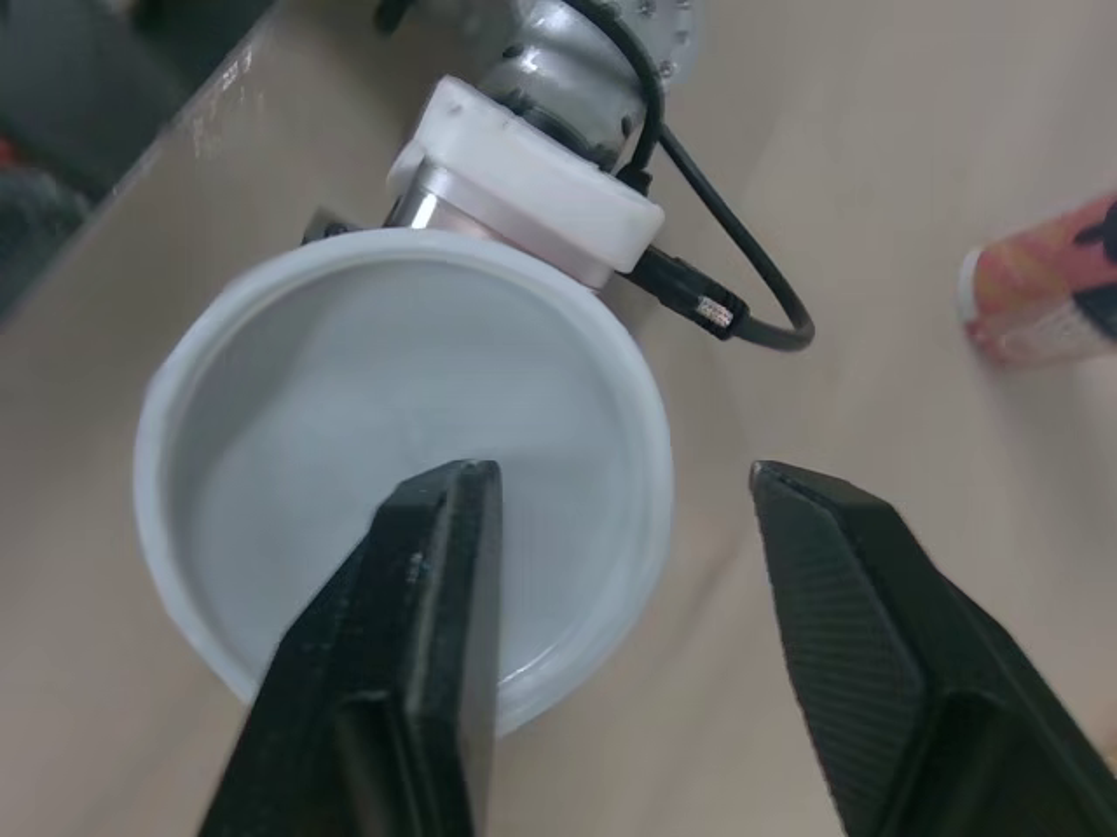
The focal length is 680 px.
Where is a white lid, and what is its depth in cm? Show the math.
Pixel: (370, 358)
Opposite edges: (138, 441), (670, 506)
Span in pixels = sqrt((670 - 138)^2 + (506 - 441)^2) = 536 px
True span ≈ 6.6 cm
Distance from the camera = focal length * true span / span in pixels = 680 * 6.6 / 536 = 8.4 cm
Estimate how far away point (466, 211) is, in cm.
12.0
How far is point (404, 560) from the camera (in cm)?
6.7
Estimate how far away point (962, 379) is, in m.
0.317
